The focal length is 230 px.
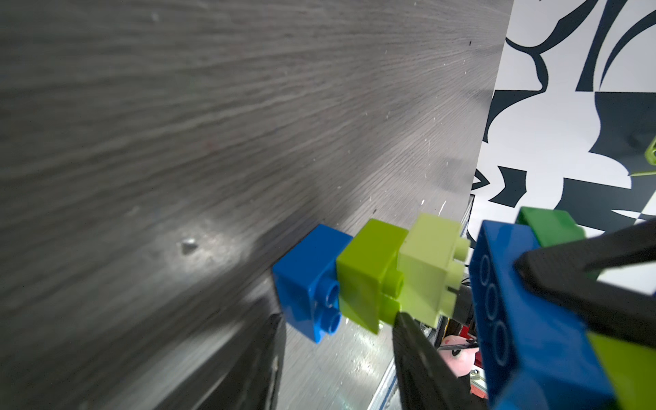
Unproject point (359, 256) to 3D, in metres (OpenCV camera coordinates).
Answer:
(0.010, 0.019, 0.083)

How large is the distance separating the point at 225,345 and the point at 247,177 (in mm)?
55

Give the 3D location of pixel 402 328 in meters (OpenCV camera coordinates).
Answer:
(0.026, 0.044, 0.082)

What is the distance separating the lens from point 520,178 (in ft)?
1.76

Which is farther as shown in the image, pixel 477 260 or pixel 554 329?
pixel 477 260

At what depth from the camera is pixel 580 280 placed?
7.1cm

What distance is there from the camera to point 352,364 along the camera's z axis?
19.0cm

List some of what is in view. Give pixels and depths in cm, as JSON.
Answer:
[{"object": "pale yellow brick", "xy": [429, 266], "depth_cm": 8.0}, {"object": "dark green brick", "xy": [550, 226], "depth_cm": 9.2}, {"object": "wide blue brick", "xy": [524, 311], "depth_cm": 6.8}, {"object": "small blue brick", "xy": [309, 280], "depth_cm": 7.6}, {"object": "lime green brick", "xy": [365, 270], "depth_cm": 7.8}]

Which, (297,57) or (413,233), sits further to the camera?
(413,233)

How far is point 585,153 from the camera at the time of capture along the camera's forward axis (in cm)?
45.6

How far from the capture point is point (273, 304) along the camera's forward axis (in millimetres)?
93

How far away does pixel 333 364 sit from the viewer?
0.520ft

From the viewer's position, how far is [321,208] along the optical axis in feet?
0.33

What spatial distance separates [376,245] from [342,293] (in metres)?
0.02

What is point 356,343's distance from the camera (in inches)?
7.26

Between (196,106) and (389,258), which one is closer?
(196,106)

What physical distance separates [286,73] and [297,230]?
2.06 inches
